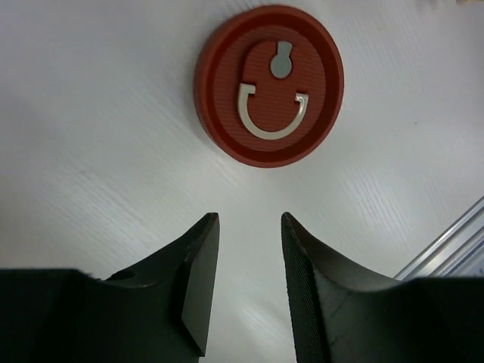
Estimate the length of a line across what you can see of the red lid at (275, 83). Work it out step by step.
Physical size ≈ 11.5 cm
Edges: (198, 115), (340, 58)
Size in the image = √((340 - 198)² + (115 - 58)²) = 153 px
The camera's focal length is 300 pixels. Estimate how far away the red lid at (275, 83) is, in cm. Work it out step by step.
Distance = focal length · physical size / size in the image = 300 · 11.5 / 153 = 22.5 cm
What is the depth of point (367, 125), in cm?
27.2
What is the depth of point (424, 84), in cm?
27.6
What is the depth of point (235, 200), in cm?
25.7
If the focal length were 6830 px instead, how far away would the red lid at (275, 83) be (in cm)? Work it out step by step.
Distance = focal length · physical size / size in the image = 6830 · 11.5 / 153 = 513.4 cm
